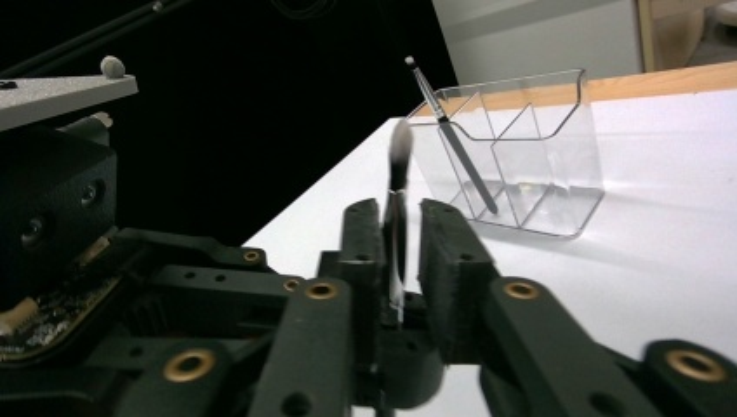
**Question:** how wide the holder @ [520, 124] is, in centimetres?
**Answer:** About 13.0cm

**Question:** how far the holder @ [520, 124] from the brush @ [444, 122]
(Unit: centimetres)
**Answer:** About 6.0cm

